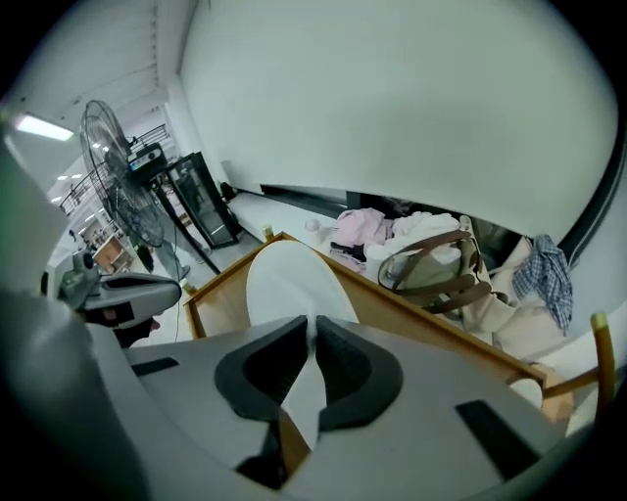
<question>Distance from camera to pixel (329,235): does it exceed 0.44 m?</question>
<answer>yes</answer>
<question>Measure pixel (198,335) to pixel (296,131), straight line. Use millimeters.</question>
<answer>The real-world distance between pixel (198,335) and pixel (296,131) is approximately 769 mm.</answer>
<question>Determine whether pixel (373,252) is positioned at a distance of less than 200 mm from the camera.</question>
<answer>no</answer>
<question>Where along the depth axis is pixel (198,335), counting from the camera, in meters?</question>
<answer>Pixel (198,335) lies at roughly 0.195 m from the camera.</answer>
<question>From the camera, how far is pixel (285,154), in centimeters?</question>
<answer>The estimated depth of pixel (285,154) from the camera is 68.4 cm.</answer>
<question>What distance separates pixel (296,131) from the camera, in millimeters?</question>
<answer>In camera coordinates, pixel (296,131) has a depth of 553 mm.</answer>
